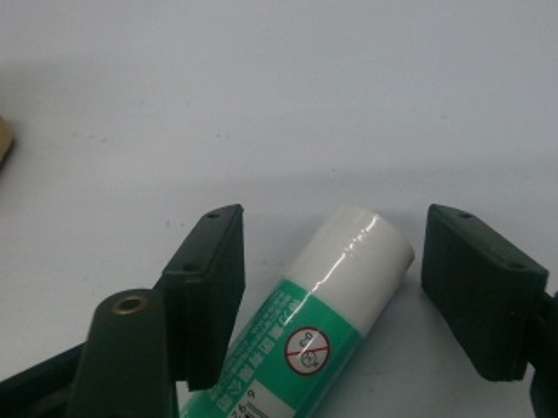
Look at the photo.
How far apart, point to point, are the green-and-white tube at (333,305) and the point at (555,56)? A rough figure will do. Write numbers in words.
thirteen centimetres
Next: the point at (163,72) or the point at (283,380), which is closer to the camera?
the point at (283,380)
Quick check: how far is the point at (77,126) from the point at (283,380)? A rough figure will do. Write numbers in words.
fourteen centimetres
